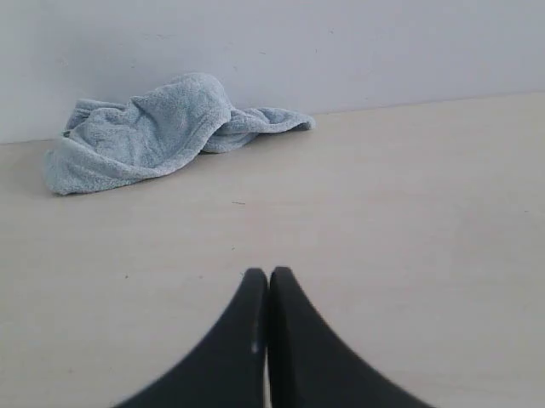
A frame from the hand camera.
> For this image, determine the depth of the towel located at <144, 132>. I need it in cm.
59.6
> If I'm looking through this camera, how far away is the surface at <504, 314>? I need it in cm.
31.2
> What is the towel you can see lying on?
A pale, flat tabletop-like surface
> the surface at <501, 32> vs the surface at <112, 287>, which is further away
surface at <501, 32>
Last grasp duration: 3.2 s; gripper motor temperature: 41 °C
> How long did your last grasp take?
3.2 s
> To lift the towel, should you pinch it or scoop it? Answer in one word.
Pinch
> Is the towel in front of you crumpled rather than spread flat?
Yes, it's crumpled
